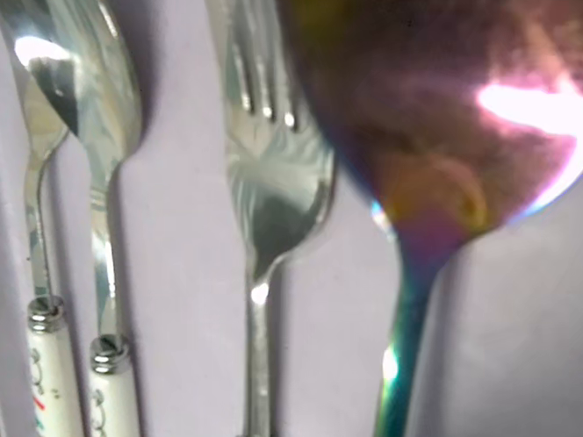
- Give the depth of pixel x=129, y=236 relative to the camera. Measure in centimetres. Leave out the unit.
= 13.6
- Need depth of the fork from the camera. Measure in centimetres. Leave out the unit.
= 9.6
